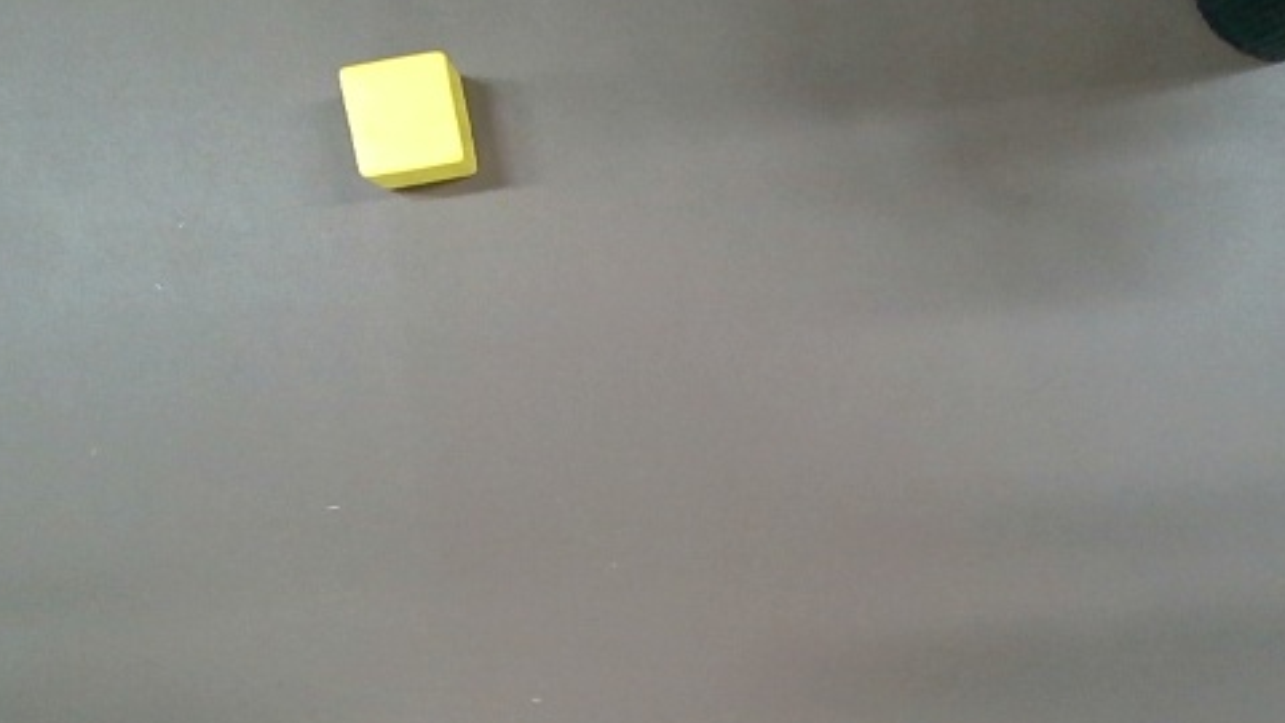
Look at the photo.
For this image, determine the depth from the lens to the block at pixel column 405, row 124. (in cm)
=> I'd say 47.2 cm.
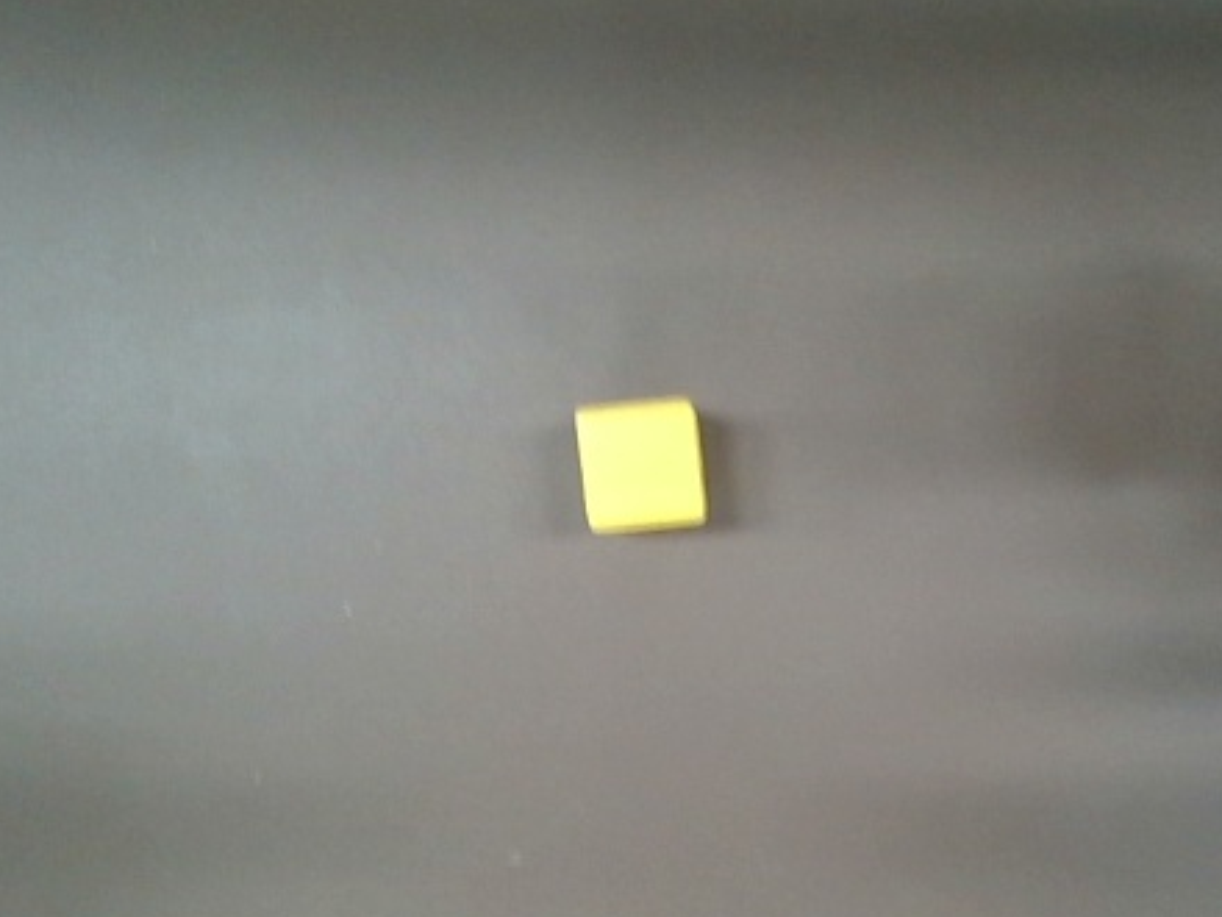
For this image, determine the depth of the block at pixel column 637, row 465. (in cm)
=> I'd say 45.1 cm.
